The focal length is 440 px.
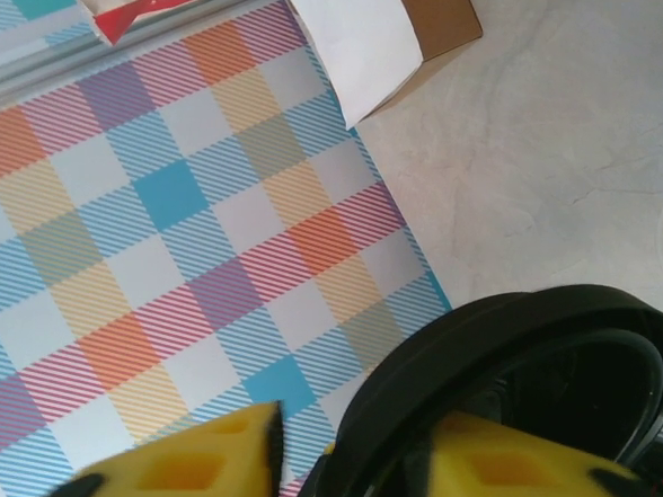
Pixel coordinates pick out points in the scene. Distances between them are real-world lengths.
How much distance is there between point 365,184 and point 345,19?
13.54 inches

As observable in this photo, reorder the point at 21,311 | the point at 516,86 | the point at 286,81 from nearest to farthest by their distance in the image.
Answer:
1. the point at 516,86
2. the point at 21,311
3. the point at 286,81

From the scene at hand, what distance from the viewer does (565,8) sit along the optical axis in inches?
11.09

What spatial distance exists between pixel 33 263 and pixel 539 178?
0.67 metres

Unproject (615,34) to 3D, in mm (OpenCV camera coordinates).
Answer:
(168, -127, 261)

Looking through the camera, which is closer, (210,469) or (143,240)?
(210,469)

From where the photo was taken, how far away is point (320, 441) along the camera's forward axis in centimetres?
68.7

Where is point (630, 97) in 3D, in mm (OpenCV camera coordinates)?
(185, -93, 271)

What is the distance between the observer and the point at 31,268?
2.095ft

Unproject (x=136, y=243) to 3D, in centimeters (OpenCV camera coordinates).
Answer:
(-29.3, -0.7, 66.8)

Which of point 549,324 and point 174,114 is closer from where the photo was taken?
point 549,324

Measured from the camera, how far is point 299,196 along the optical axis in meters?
0.72

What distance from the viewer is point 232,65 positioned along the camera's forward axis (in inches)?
28.61

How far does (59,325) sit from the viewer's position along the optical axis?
2.094 feet

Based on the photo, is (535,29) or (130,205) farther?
(130,205)

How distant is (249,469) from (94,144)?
727 millimetres

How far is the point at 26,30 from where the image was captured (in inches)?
23.87

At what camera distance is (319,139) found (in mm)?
740

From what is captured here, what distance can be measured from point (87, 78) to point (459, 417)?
77.9 cm

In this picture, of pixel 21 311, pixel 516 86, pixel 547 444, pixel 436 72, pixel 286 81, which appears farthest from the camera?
pixel 286 81

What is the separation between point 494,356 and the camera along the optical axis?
6.9 cm

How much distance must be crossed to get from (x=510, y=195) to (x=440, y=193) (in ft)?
0.42

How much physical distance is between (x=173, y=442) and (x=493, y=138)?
15.72 inches
